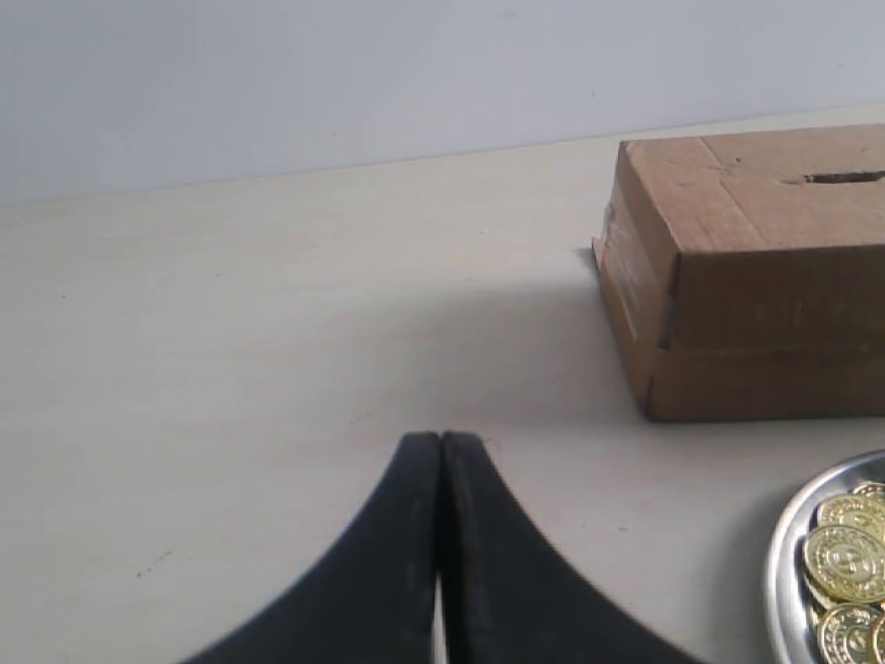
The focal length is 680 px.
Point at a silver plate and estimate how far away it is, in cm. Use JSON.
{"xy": [794, 643], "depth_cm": 24.8}
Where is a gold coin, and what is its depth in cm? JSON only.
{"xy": [844, 556], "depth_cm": 27.3}
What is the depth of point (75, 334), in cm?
48.1
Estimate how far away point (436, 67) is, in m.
0.632
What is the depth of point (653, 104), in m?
0.675
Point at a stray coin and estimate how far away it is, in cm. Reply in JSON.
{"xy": [862, 512], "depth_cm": 28.7}
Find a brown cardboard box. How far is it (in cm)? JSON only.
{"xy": [741, 242], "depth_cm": 30.3}
